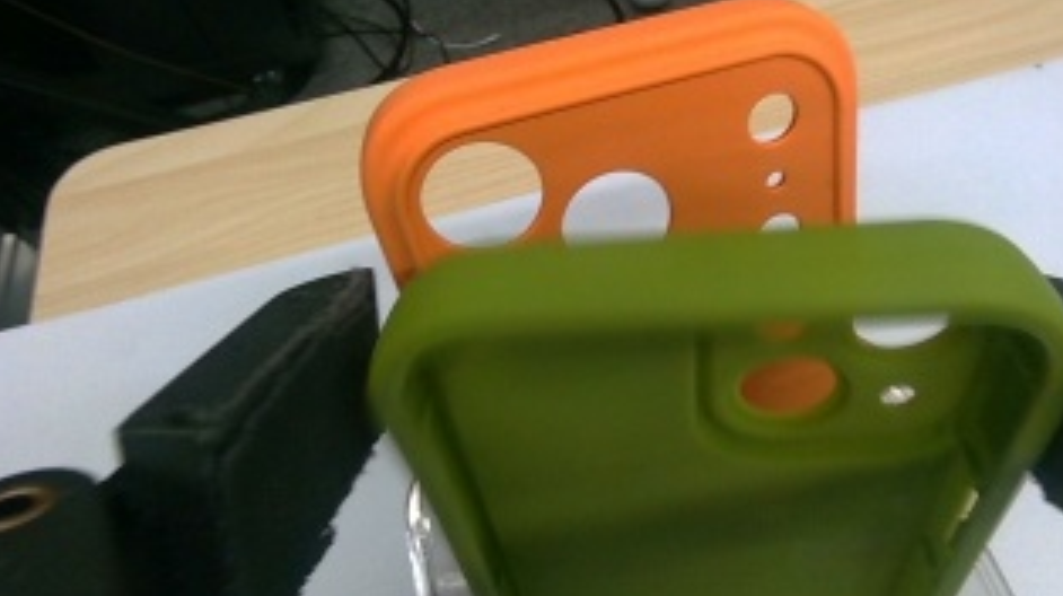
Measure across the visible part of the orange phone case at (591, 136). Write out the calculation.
Real span ≈ 6.7 cm
Edge pixels: (363, 169), (856, 100)
Span in the image = √((856 − 363)² + (169 − 100)²) = 498 px
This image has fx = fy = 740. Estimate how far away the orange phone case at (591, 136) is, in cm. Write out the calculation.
Distance from the camera = focal length × real span ÷ span in the image = 740 × 6.7 ÷ 498 = 10.0 cm
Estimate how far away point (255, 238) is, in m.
0.29
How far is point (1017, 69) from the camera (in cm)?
29.5
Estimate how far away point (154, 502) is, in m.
0.06
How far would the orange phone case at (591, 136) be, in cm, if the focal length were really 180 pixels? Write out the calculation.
Distance from the camera = focal length × real span ÷ span in the image = 180 × 6.7 ÷ 498 = 2.4 cm
